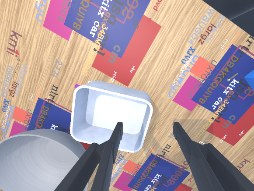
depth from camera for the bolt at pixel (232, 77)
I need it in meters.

About 0.208m from the camera.

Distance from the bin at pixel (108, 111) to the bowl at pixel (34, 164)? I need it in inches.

Approximately 9.5in.

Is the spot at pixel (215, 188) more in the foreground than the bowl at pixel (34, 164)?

Yes

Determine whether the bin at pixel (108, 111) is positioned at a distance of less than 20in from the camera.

Yes

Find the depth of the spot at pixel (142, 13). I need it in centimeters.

Approximately 20.3cm.

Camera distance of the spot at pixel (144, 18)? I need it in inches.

Its depth is about 8.1in.

